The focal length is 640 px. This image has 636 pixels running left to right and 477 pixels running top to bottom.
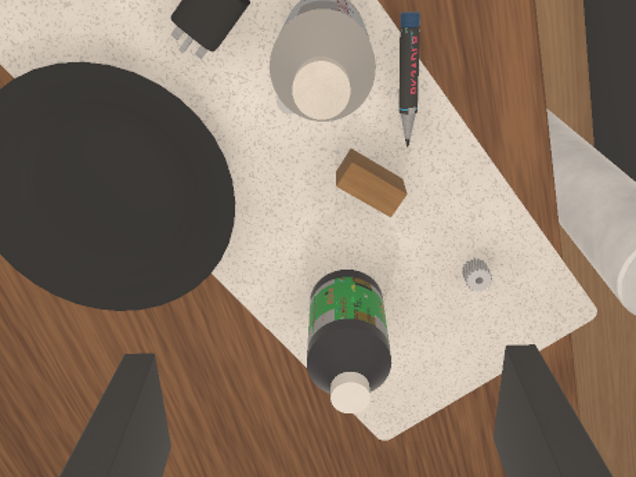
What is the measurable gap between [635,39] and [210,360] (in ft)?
3.210

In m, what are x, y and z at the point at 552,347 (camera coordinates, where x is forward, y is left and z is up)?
(0.627, -0.233, -0.108)

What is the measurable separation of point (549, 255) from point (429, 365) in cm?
16.1

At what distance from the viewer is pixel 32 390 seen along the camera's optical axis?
660 millimetres

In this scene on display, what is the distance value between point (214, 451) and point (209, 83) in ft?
1.294

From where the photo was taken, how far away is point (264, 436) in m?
0.682

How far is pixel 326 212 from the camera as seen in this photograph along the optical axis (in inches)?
22.40

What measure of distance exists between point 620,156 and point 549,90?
0.223 metres

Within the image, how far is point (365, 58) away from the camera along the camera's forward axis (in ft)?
1.220

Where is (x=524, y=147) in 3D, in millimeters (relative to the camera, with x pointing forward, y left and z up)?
(540, -175, 77)

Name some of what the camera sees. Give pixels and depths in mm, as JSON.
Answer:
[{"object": "bottle", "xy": [322, 44], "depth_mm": 353}, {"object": "plug", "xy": [208, 11], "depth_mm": 463}, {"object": "gear", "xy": [477, 275], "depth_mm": 569}, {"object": "plate", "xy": [100, 185], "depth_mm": 558}, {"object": "block", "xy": [371, 183], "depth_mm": 517}, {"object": "marker", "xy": [408, 69], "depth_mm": 500}]

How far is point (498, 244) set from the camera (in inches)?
22.80

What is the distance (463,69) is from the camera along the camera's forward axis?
51.4cm

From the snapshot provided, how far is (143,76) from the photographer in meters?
0.503

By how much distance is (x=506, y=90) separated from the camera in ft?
1.708
